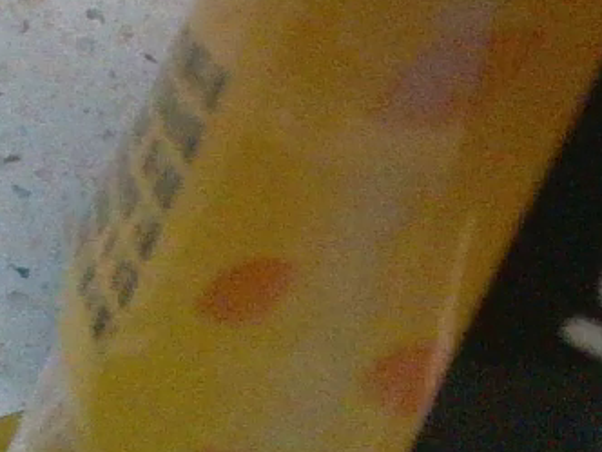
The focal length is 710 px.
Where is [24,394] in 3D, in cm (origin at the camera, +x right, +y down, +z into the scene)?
(-4.0, 2.4, 10.9)

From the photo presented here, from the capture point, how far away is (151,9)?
3.34 inches

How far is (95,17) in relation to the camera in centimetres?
8.6

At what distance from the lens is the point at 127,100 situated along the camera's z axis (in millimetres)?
89

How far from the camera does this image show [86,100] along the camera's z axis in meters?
0.09

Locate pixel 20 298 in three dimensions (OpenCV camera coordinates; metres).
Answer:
(-0.039, 0.010, 0.103)

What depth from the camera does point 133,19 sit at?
0.09 meters

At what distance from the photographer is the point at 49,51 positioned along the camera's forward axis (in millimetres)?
89

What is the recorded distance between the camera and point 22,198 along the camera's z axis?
9.7 centimetres

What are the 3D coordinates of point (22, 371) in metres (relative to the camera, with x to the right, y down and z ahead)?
(-0.040, 0.021, 0.107)

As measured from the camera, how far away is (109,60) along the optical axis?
0.288 feet

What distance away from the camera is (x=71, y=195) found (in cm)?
9.6
